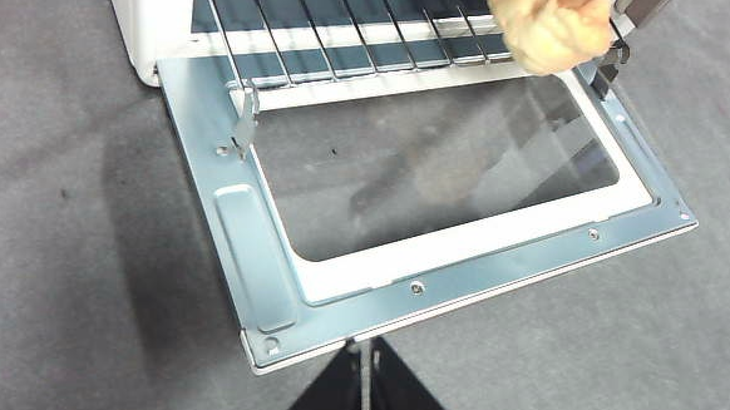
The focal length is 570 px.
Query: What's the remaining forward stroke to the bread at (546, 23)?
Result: around 19.2 centimeters
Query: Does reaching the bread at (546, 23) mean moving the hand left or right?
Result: right
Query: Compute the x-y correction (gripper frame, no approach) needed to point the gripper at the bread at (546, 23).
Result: right 9.1 centimeters, up 6.3 centimeters
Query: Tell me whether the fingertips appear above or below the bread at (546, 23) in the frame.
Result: below
